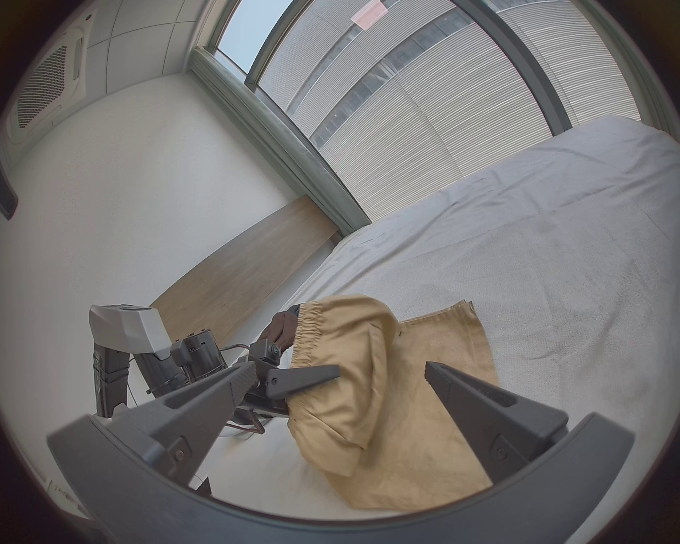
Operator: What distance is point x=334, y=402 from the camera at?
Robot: 14.4 cm
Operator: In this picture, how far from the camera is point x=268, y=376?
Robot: 17.3 cm
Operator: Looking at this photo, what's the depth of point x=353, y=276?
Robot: 67.1 cm
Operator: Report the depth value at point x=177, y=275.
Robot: 76.6 cm
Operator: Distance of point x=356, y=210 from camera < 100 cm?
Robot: no
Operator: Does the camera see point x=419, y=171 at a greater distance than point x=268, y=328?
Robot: yes
